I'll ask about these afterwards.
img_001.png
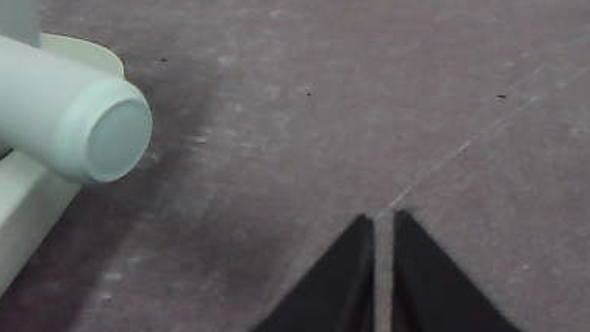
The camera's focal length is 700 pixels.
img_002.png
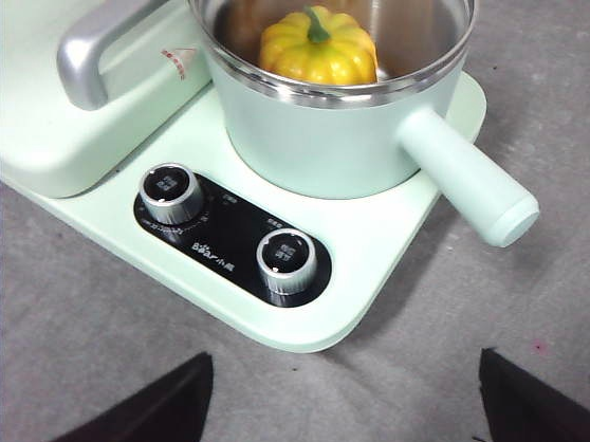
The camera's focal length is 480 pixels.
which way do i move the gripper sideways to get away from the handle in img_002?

left

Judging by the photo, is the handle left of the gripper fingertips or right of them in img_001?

left

